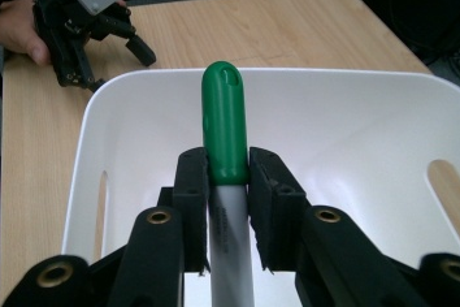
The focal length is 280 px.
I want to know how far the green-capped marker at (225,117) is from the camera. Roughly 10.2 centimetres.
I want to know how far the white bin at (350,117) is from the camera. Roughly 23.9 centimetres.
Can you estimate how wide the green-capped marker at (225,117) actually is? Roughly 1.6 centimetres.
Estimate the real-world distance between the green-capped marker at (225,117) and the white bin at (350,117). Roughly 18.1 centimetres.
